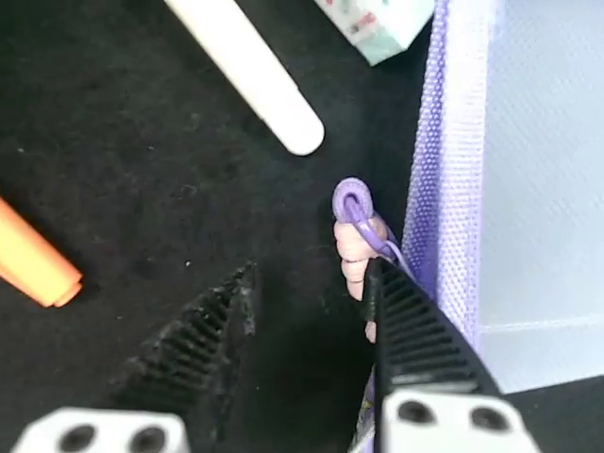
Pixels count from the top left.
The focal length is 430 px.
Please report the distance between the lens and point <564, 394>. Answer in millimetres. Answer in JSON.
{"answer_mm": 171}
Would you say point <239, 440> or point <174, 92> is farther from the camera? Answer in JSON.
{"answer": "point <239, 440>"}
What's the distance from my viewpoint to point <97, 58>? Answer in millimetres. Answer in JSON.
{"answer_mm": 110}
